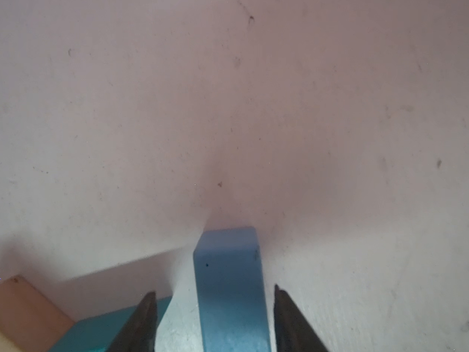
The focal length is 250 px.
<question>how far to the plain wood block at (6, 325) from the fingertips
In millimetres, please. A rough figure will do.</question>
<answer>108 mm in a straight line.</answer>
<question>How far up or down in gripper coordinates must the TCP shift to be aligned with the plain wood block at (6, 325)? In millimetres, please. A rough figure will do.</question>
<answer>Go 32 mm down.</answer>
